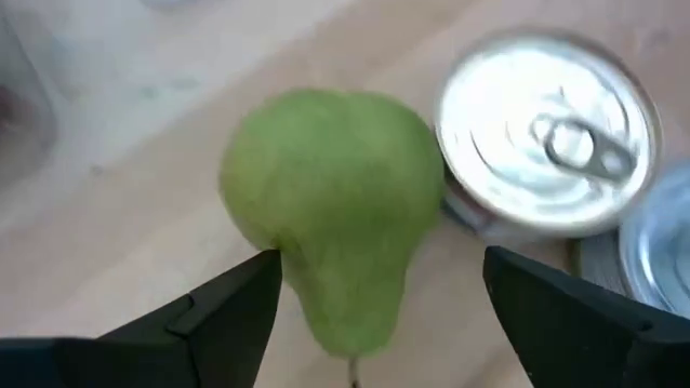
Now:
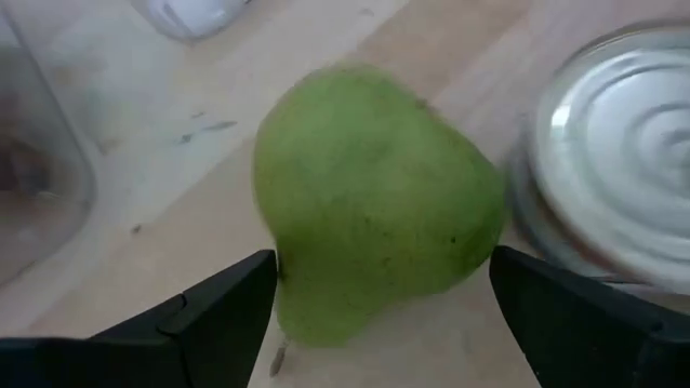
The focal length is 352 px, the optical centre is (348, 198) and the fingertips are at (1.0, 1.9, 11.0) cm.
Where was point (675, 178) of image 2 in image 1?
[543, 152]
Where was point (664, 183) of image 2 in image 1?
[536, 156]
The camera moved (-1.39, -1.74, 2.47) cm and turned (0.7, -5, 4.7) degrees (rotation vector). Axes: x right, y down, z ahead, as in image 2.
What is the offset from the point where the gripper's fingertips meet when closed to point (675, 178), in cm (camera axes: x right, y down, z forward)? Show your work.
Same point in image 1: (543, 152)
Lens distortion: small
With the camera's turn undone = (543, 152) rotated by (-0.7, 5, -4.7) degrees = (580, 136)
Disparity in x = 580 - 675 = -95 px
Pixels from centre = 580 - 348 = 232 px
Depth = (focal length * move right - pixels from centre * move ahead) / disparity = (352 * (-1.39) - 232 * 2.47) / (-95) = (-489.28 - 573.04) / (-95) = -1062.32 / (-95) = 11.2 cm
Right of the camera ≈ 10.6 cm
Down from the camera ≈ -0.6 cm
Offset = (right, down, depth) - fingertips = (10.6, -0.6, 11.2) - (1.0, 1.9, 11.0) = (9.6, -2.5, 0.2) cm
Between the fingers? no
